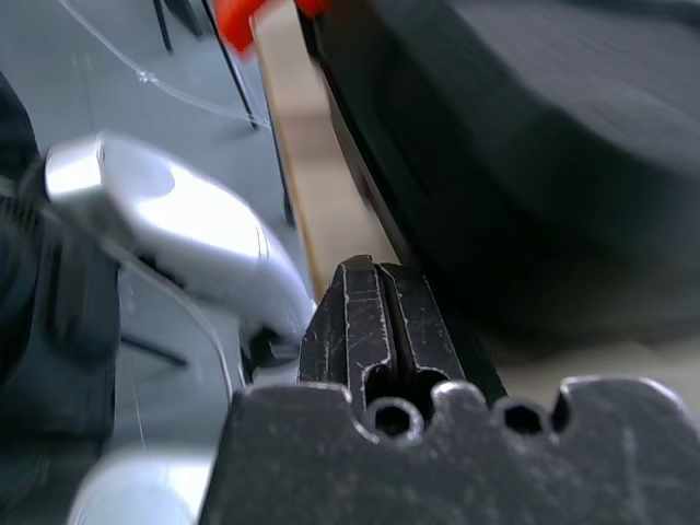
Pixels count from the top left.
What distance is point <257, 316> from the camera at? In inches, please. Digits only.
18.3
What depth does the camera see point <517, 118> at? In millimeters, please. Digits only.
78
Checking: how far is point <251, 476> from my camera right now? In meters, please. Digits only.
0.043
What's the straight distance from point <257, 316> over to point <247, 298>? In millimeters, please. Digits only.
49
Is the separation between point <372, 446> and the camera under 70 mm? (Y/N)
Y
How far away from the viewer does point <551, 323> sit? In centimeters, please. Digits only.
9.5
